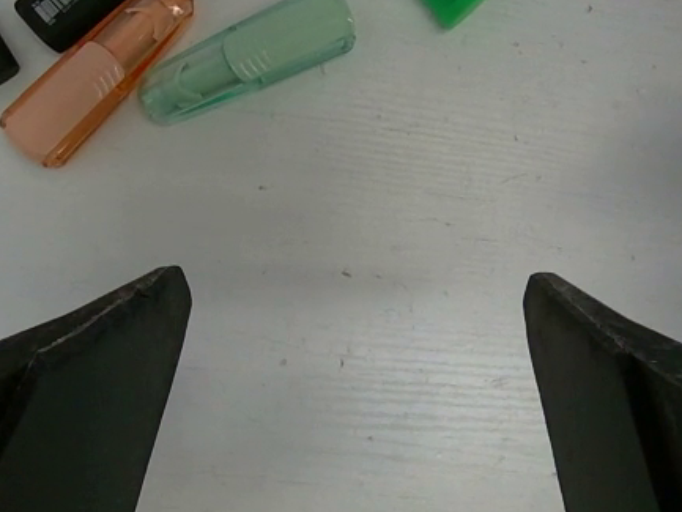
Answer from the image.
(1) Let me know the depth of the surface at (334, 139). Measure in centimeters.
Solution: Close to 24.2 centimeters.
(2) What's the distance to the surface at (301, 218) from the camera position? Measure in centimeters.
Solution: 24.5 centimeters, roughly.
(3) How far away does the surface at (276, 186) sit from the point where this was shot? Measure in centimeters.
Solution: Estimated at 24.3 centimeters.
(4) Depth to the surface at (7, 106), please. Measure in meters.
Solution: About 0.237 meters.
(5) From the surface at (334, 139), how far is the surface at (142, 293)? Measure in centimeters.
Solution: roughly 13.2 centimeters
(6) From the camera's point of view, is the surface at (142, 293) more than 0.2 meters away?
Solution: no
